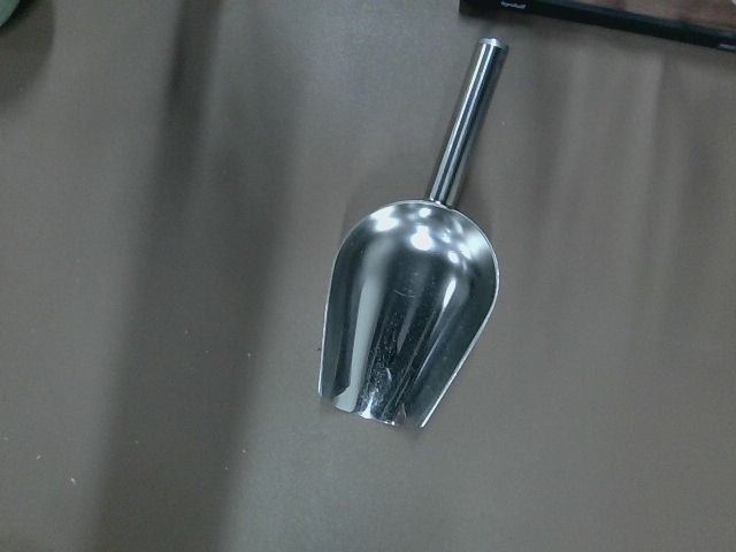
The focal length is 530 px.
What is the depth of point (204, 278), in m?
0.345
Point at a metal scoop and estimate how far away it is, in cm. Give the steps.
Location: (408, 322)
Edges: (361, 416), (507, 52)
Size in pixels = sqrt((507 - 361)**2 + (416 - 52)**2) = 392 px
Actual size ~ 23.2 cm
Depth = focal length * actual size / size in pixels = 530 * 23.2 / 392 = 31.4 cm
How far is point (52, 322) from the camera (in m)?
0.344
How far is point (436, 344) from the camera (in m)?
0.322
